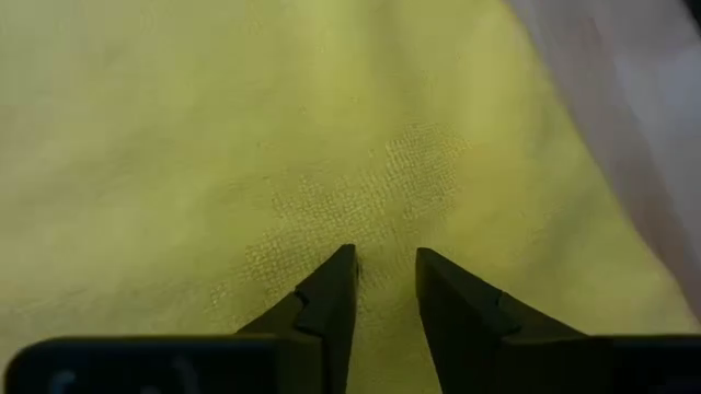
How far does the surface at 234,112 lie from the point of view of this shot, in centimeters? 11.1 cm
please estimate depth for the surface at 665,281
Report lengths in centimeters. 11.7 cm
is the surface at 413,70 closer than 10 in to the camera yes
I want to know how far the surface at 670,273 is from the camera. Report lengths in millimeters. 122 mm
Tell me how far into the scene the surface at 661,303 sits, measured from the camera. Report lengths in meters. 0.115 m
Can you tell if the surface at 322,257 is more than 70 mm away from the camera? yes
